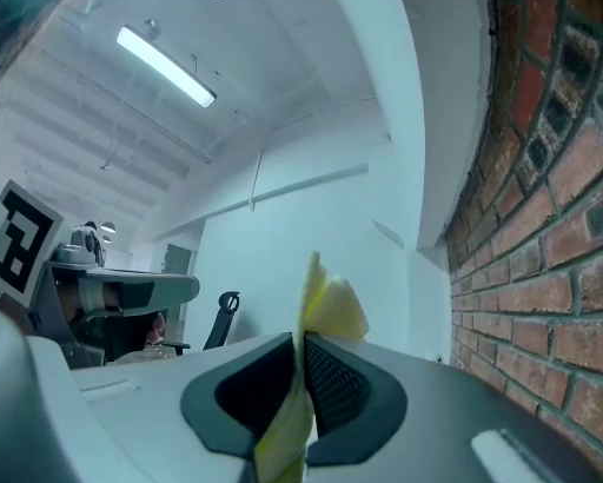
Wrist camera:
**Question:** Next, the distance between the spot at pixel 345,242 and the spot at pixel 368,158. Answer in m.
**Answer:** 0.65 m

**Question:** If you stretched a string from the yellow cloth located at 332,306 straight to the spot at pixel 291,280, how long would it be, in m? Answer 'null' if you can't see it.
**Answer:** 1.21 m

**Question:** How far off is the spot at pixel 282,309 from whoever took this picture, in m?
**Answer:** 1.25 m

